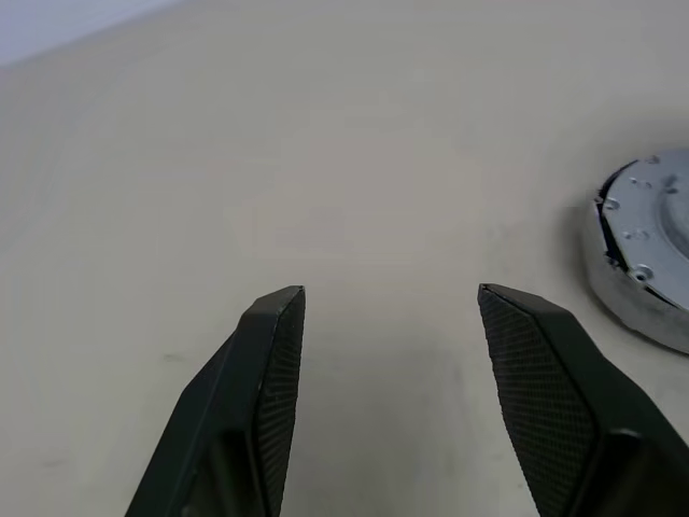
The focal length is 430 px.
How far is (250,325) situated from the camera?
0.073 metres

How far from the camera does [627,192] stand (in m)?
0.169

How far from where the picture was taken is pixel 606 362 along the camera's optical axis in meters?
0.065

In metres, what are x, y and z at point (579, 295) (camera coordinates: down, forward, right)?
(0.015, 0.176, 0.099)

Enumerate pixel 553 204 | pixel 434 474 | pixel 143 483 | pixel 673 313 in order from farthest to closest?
pixel 553 204 → pixel 673 313 → pixel 434 474 → pixel 143 483

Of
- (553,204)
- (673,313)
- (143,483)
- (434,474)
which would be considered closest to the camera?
(143,483)

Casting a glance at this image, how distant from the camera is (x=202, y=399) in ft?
0.206

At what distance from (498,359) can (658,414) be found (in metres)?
0.034

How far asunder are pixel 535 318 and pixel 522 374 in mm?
12

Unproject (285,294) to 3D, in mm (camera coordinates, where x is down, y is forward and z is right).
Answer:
(7, 89, -12)

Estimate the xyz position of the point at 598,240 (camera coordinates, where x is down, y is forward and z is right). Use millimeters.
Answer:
(-8, 167, 101)

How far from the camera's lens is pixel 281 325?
0.076 metres

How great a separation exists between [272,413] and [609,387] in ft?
0.167

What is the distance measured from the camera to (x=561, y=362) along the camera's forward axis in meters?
0.066

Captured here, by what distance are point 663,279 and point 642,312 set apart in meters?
0.015

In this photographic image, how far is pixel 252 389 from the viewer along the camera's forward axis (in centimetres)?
6.3

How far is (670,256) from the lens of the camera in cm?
15.0

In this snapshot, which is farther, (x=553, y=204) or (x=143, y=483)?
(x=553, y=204)

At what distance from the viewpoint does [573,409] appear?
62mm

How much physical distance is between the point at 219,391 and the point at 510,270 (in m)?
0.149

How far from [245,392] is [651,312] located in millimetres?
154

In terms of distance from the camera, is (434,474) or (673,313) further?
(673,313)

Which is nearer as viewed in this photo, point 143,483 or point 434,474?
point 143,483
